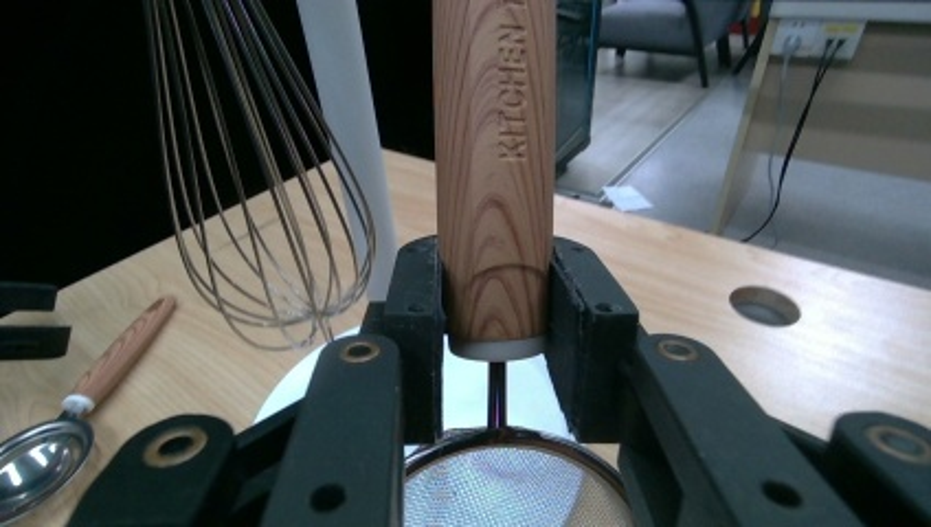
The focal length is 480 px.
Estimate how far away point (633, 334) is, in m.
0.08
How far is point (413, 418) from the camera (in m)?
0.08
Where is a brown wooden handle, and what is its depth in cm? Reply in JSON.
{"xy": [492, 34], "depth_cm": 8.6}
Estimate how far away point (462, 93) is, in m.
0.09
